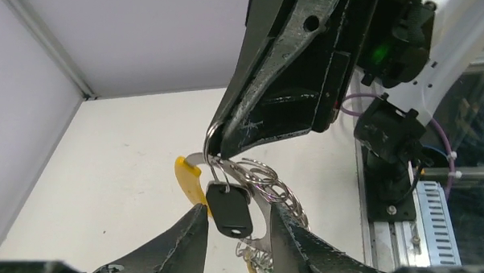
> My fingers vs the black tag located at column 227, row 206: how far apart, left to right in cm? Just the number. Positive means right.
-0.7
> does the gripper need to shift right to line up with the yellow tag located at column 186, row 172
Yes or no?
no
> What's the approach distance from the fingertips to the yellow tag located at column 186, row 172 in cm? Just the number.
2.9
> What is the projected distance from the fingertips to the black tag located at column 227, row 206 along the approach direction in cm? Just the number.
1.1
